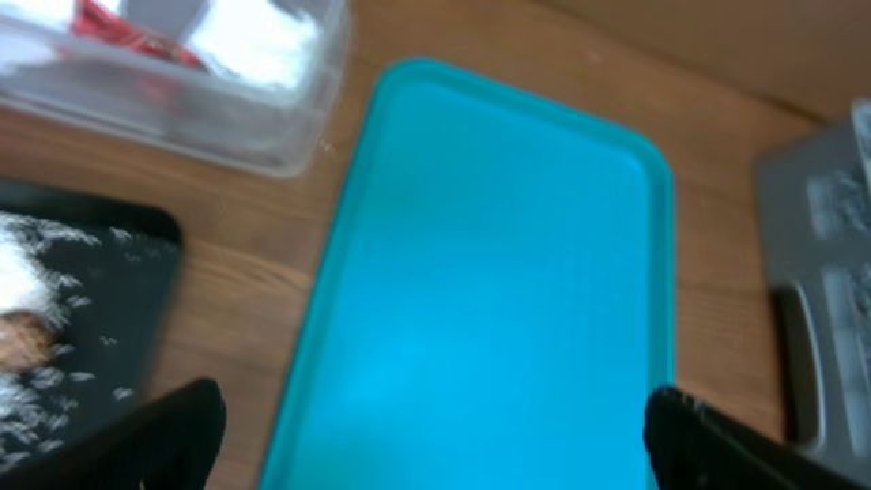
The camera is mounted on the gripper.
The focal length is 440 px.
With respect to the fingers, the teal tray at x=485, y=351 is located on the right.
In the gripper's forward direction, the gap from the tips to the teal tray at x=485, y=351 measures 0.206 metres.
